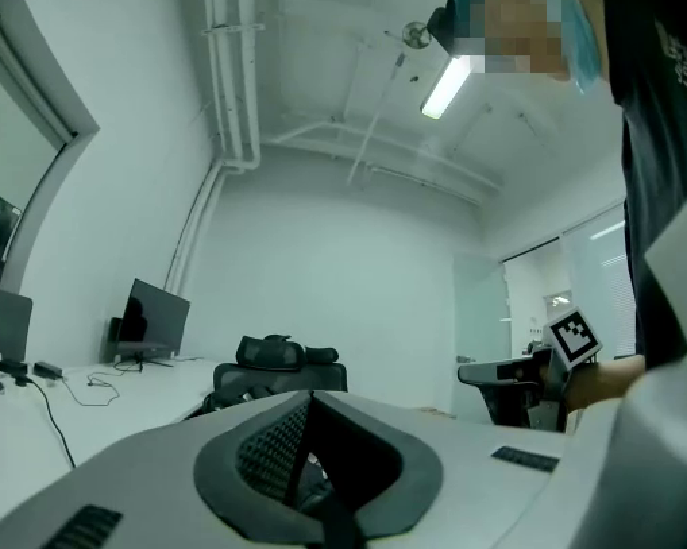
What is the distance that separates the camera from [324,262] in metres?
2.21

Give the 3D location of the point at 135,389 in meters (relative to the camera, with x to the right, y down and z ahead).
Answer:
(-0.814, 0.450, 0.478)

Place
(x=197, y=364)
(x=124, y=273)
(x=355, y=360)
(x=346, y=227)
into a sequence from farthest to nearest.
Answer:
(x=346, y=227) > (x=355, y=360) > (x=197, y=364) > (x=124, y=273)

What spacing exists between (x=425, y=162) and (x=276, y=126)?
2076mm

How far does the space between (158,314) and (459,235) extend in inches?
144.01

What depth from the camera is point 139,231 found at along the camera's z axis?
0.89 metres

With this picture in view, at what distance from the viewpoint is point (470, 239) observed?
3.05 m

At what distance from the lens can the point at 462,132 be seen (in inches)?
92.07

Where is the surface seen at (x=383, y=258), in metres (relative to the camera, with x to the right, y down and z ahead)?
(0.485, -0.196, 2.464)

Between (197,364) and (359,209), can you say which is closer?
(197,364)

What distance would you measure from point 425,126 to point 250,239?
2612mm

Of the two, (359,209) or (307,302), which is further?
(359,209)

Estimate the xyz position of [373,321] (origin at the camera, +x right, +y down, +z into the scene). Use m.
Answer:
(0.326, 0.504, 2.168)

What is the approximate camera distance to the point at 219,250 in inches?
71.80

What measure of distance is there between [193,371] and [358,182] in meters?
2.85

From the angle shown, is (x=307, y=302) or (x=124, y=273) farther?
(x=307, y=302)

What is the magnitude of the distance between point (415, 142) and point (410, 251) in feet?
5.03

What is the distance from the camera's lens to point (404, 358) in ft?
7.03

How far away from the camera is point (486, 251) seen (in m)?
3.01

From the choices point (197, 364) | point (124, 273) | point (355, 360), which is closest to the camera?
point (124, 273)

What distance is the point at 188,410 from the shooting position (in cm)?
50.5

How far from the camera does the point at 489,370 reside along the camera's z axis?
0.22 meters

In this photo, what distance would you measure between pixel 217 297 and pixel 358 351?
150.5cm
